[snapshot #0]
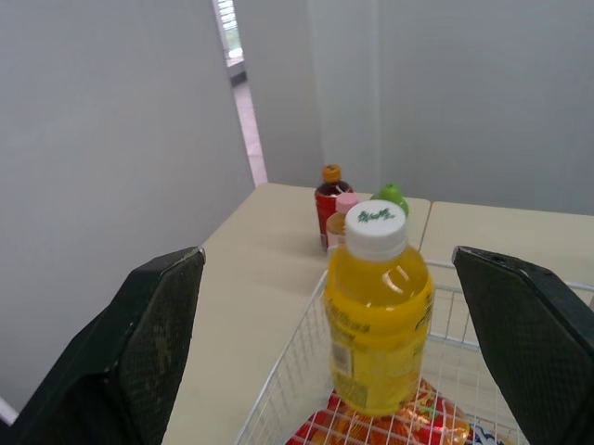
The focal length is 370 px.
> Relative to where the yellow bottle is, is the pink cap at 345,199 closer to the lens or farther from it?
farther
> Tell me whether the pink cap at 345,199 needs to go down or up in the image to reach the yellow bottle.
down
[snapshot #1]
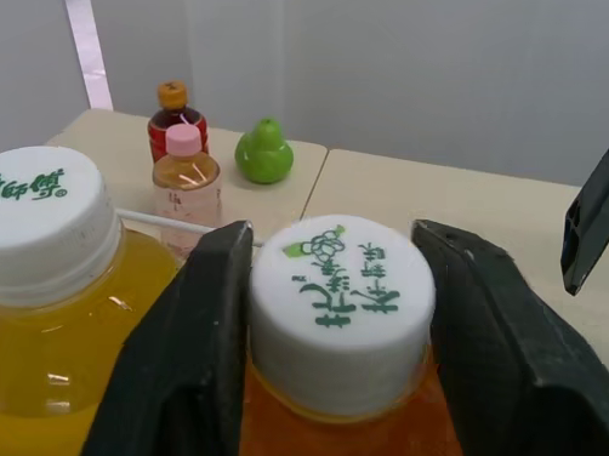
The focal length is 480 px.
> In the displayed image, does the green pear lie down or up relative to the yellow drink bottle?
up
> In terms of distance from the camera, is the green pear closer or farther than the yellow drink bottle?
farther
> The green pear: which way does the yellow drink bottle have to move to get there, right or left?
right
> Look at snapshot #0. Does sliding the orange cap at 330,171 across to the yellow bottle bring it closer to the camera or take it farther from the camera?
closer
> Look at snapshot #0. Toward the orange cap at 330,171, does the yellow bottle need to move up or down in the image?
up
